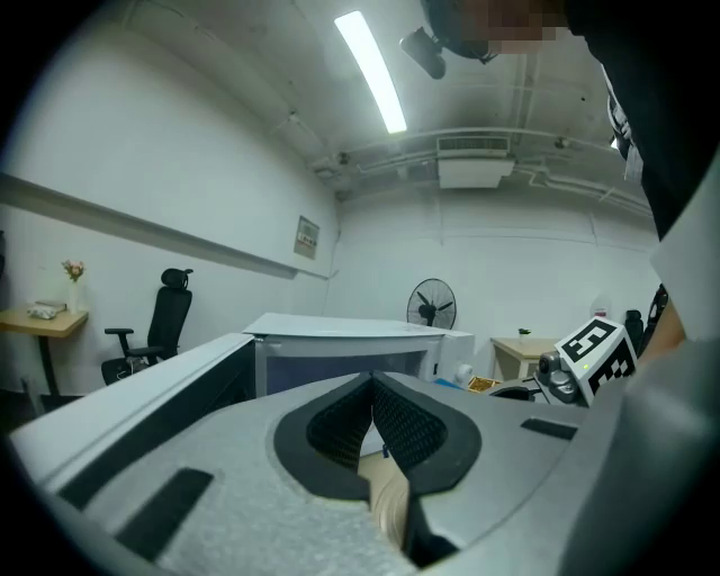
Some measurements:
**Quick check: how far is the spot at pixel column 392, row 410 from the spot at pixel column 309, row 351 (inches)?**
About 6.4 inches apart.

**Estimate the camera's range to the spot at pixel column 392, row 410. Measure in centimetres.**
About 7.9 centimetres from the camera.

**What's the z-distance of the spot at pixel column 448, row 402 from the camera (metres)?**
Approximately 0.064 metres.

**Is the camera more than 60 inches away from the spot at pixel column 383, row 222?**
yes

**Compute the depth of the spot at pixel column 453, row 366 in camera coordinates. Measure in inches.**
Depth: 12.0 inches.

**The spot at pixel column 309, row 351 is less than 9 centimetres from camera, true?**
no

